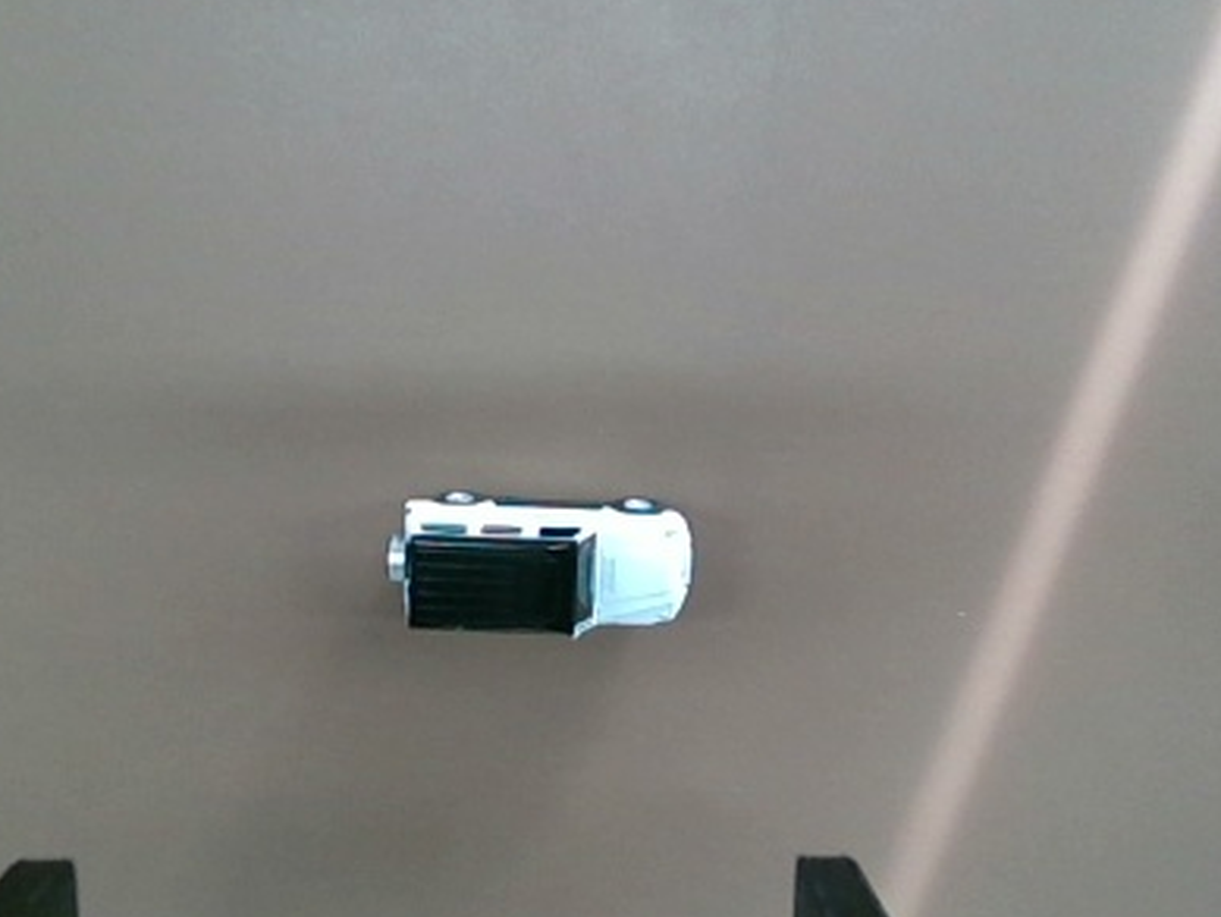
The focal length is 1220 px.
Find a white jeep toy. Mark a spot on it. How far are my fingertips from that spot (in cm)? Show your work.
Where the fingertips would meet: pixel (438, 882), depth: about 16.4 cm
White jeep toy: pixel (475, 563), depth: about 50.9 cm
Ahead = object depth - fingertip depth = 50.9 - 16.4 = 34.5 cm
Right of the fingertips: about -0.6 cm
Down from the fingertips: about -0.3 cm
Distance = sqrt(ahead^2 + right^2 + down^2) = sqrt(34.5^2 + (-0.6)^2 + (-0.3)^2) = 34.5 cm
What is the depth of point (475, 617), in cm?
51.5
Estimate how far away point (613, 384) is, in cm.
54.3
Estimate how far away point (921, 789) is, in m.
0.578
